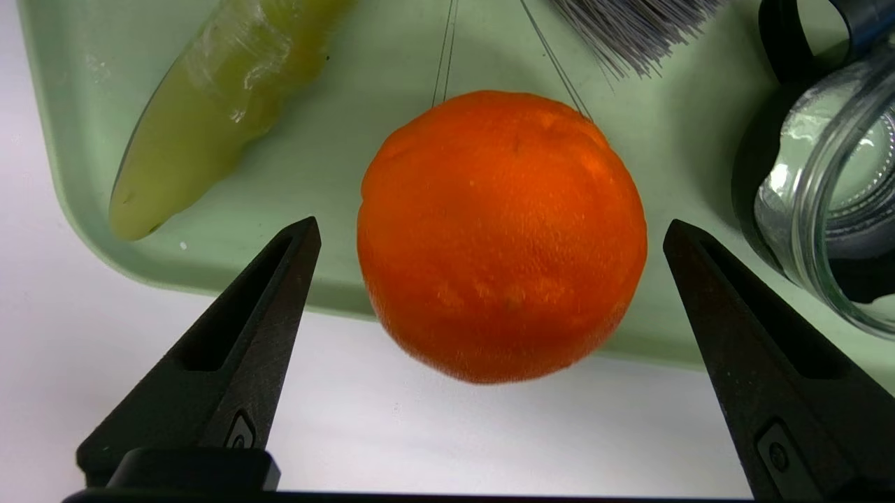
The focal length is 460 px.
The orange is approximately 2.5 inches in width.
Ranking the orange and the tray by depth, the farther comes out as the tray.
